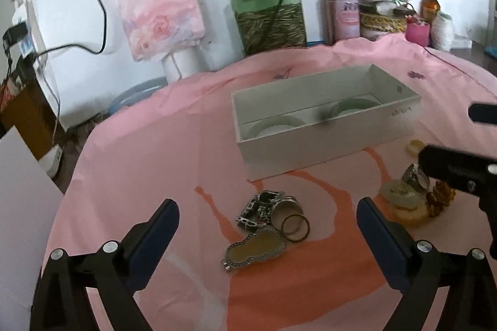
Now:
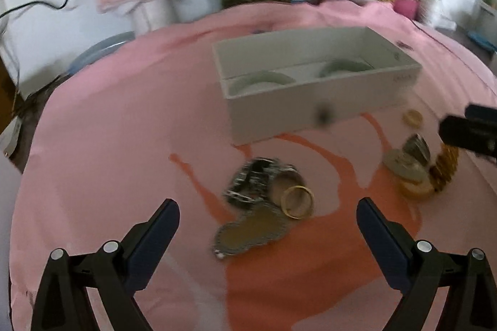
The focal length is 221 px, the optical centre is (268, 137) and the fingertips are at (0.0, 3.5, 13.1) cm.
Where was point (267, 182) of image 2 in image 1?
[271, 211]
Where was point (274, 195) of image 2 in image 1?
[276, 221]
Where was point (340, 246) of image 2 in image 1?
[331, 265]
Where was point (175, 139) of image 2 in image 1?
[199, 174]
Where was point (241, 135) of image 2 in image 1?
[255, 172]
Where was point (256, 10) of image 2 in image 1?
[274, 57]
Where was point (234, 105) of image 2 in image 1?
[244, 148]
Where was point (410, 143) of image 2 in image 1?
[408, 173]
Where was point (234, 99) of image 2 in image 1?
[243, 144]
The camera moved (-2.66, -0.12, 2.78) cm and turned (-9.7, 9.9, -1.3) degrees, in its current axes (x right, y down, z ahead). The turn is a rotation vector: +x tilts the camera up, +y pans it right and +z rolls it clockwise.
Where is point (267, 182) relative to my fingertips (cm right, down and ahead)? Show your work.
Same point in image 1: (271, 211)
Lens distortion: small
Corrected for the turn = (271, 211) rotated by (9.7, -9.9, 1.3) degrees = (232, 171)
Shift in x = 232 − 267 = -35 px
Pixels from centre = 232 − 268 = -36 px
Depth = (focal length × move right − pixels from centre × move ahead) ÷ shift = (221 × (-2.66) − (-36) × 2.78) ÷ (-35) = (-587.86 − (-100.08)) ÷ (-35) = -487.78 ÷ (-35) = 13.9 cm
Right of the camera = (x − centre x) × depth ÷ focal length = (267 − 268) × 13.9 ÷ 221 = -0.1 cm
Down from the camera = (y − centre y) × depth ÷ focal length = (182 − 137) × 13.9 ÷ 221 = 2.8 cm
From the fingertips = (right, down, depth) − fingertips = (-0.1, 2.8, 13.9) − (0.0, 3.5, 13.1) = (-0.1, -0.7, 0.8) cm
If I closed now, would that point be between the fingertips? maybe
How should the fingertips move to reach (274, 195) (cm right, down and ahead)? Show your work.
Same point in image 1: (276, 221)
Lens distortion: small
Corrected for the turn = (276, 221) rotated by (9.7, -9.9, 1.3) degrees = (237, 181)
Shift in x = 237 − 274 = -37 px
Pixels from centre = 237 − 268 = -31 px
Depth = (focal length × move right − pixels from centre × move ahead) ÷ shift = (221 × (-2.66) − (-31) × 2.78) ÷ (-37) = (-587.86 − (-86.18)) ÷ (-37) = -501.68 ÷ (-37) = 13.6 cm
Right of the camera = (x − centre x) × depth ÷ focal length = (274 − 268) × 13.6 ÷ 221 = 0.4 cm
Down from the camera = (y − centre y) × depth ÷ focal length = (195 − 137) × 13.6 ÷ 221 = 3.6 cm
From the fingertips = (right, down, depth) − fingertips = (0.4, 3.6, 13.6) − (0.0, 3.5, 13.1) = (0.4, 0.1, 0.5) cm
If I closed now, would that point be between the fingertips? yes
